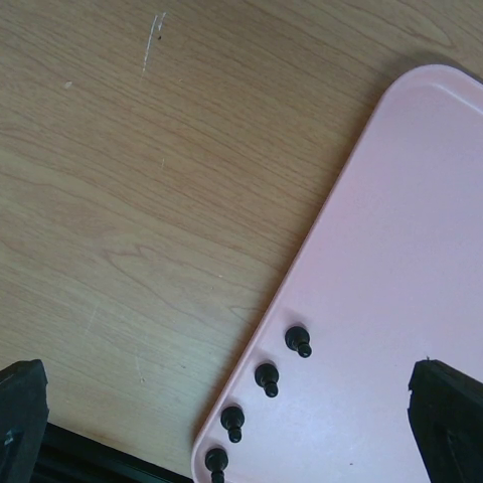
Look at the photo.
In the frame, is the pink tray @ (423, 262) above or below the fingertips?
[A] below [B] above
B

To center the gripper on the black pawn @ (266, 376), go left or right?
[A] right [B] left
A

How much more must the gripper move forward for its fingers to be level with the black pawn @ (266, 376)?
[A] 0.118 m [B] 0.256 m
A

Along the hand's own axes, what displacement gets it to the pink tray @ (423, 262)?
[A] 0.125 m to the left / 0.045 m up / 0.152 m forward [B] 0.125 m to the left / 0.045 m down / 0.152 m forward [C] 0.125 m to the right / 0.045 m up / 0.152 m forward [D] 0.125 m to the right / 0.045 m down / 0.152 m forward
D

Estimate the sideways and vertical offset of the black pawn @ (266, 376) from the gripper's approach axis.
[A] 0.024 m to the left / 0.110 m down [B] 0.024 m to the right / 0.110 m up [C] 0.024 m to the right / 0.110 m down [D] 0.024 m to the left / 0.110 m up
C

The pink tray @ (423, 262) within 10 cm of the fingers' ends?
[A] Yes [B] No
B

